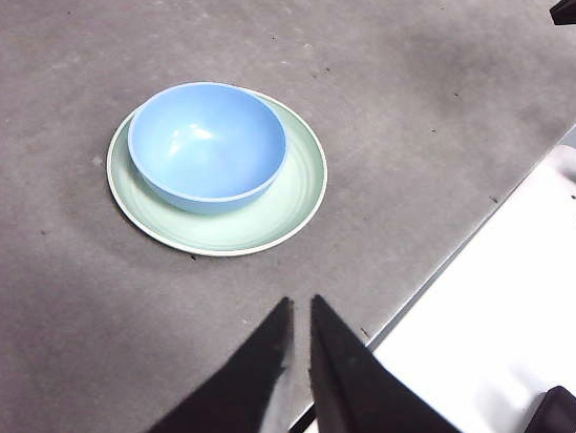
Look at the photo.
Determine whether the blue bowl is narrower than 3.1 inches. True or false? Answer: False
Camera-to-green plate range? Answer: Approximately 17.2 inches
